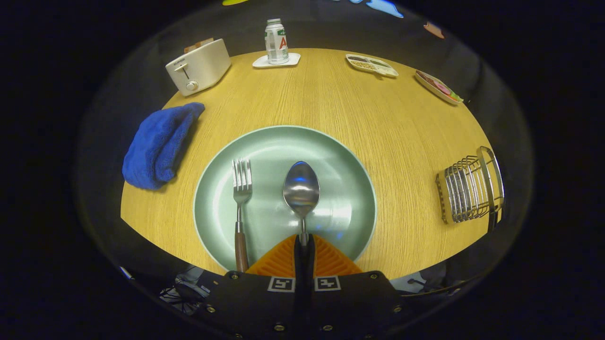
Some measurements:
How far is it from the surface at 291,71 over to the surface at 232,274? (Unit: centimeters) 40.5 cm or so.
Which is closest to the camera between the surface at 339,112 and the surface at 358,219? The surface at 358,219 is closer to the camera.
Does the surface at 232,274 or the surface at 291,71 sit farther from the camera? My answer is the surface at 291,71.
